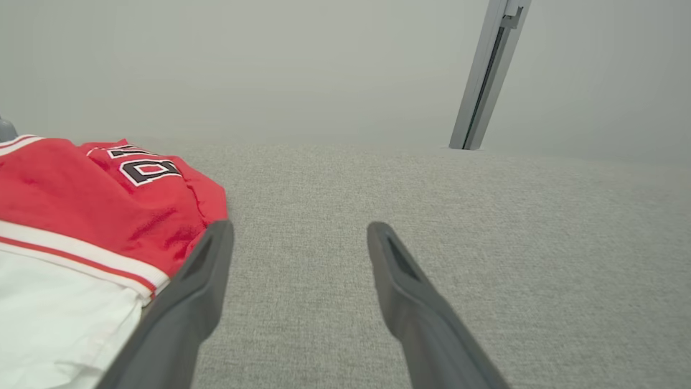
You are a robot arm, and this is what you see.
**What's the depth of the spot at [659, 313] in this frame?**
22.5 centimeters, roughly.

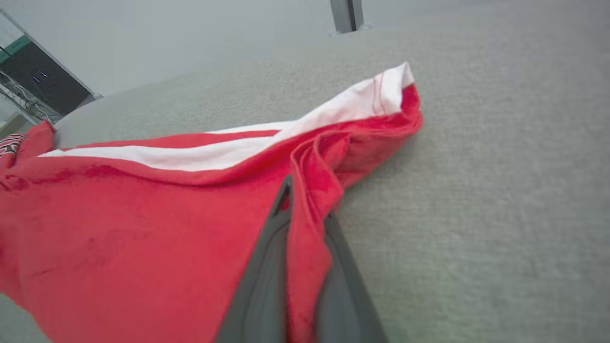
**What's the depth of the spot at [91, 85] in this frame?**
84.8 centimeters, roughly.

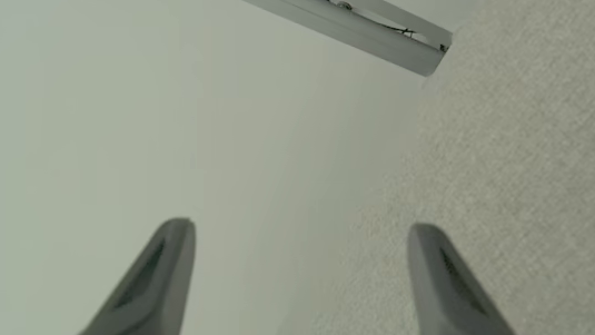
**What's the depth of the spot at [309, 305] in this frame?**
44.9 centimeters, roughly.

